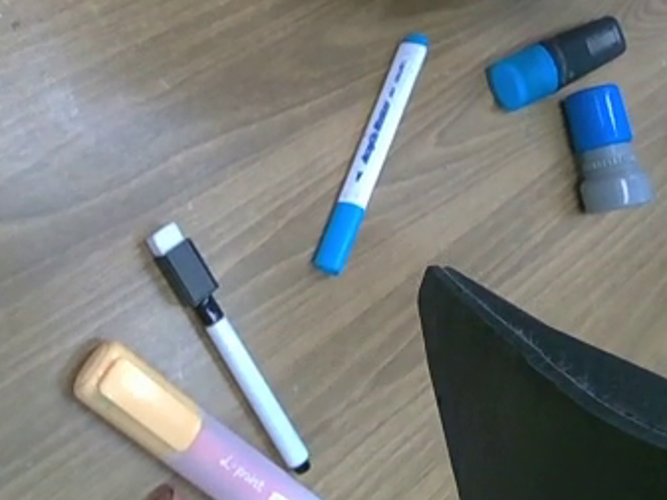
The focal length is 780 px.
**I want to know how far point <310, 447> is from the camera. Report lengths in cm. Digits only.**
32.4

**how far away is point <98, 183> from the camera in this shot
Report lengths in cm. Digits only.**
27.8

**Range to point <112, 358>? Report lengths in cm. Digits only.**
26.4

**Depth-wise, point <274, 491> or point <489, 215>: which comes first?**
point <274, 491>

